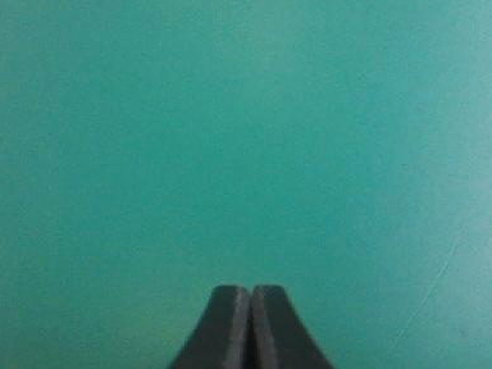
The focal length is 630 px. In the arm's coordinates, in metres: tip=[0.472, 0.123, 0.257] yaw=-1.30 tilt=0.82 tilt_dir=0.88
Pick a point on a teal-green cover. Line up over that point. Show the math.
Teal-green cover: at (347, 92)
Where the gripper would land: (459, 344)
Gap right in the picture: about -0.045 m
Gap up in the picture: about 0.122 m
Picture right, in the arm's axes = (cos(yaw), sin(yaw)) = (cos(-1.30), sin(-1.30)) = (0.267, -0.964)
Picture up, in the arm's axes = (-sin(yaw), cos(yaw)) = (0.964, 0.267)
Move = gap right * picture right + gap up * picture up = -0.045 * (0.267, -0.964) + 0.122 * (0.964, 0.267) = (0.106, 0.076) m
Goal = tip + move = (0.472, 0.123) + (0.106, 0.076) = (0.578, 0.199) m
Length of the move = sqrt(0.106^2 + 0.076^2) = 0.130 m
Lined up already (within 0.02 m)? 0.130 >= 0.02, so no
